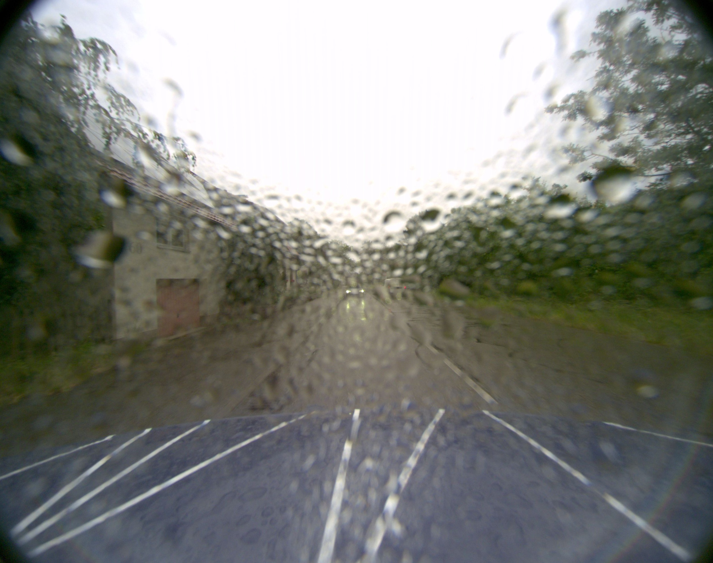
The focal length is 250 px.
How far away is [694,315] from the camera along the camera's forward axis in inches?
258

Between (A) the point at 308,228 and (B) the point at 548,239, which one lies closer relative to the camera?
(B) the point at 548,239

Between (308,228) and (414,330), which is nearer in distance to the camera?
(414,330)

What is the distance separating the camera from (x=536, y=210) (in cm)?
1280

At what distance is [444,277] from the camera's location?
21873 millimetres

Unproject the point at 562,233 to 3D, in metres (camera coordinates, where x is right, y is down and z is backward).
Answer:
(9.48, -2.34, -11.61)

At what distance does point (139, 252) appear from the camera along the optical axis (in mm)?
6829

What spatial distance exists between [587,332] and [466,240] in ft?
39.8

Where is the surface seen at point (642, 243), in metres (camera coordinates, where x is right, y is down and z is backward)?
(8.55, -1.22, -7.52)

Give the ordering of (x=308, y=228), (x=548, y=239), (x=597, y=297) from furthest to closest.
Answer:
(x=308, y=228) → (x=548, y=239) → (x=597, y=297)

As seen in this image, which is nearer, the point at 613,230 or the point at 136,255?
the point at 136,255

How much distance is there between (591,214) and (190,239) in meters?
17.9

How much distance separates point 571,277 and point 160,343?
52.5ft

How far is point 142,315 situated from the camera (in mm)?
6893

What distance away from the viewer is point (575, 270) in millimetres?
11068

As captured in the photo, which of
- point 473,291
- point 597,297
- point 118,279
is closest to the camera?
point 118,279

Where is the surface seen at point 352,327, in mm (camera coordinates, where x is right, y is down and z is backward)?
(-188, 1596, -9332)

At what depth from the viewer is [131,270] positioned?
656 centimetres

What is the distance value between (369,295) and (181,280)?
2074 centimetres

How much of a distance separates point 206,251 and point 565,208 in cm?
1490

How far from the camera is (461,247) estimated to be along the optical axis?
62.3ft

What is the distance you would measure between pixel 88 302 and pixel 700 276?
14679 millimetres

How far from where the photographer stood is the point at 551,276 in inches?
404
